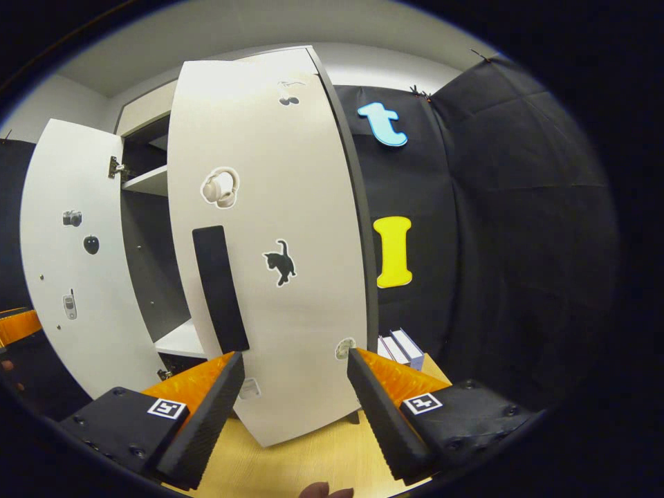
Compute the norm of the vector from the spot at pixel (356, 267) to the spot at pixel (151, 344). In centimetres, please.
48.7

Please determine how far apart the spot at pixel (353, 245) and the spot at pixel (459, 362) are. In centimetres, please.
98.8

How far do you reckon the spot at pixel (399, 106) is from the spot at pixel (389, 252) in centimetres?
83.2

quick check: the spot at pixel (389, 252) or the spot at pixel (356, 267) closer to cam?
spot at pixel (356, 267)

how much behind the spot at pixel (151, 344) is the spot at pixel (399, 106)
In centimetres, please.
53.2

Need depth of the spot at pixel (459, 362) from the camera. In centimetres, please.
81.0

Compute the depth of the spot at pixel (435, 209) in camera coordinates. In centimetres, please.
86.6

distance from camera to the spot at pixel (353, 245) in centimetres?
33.7

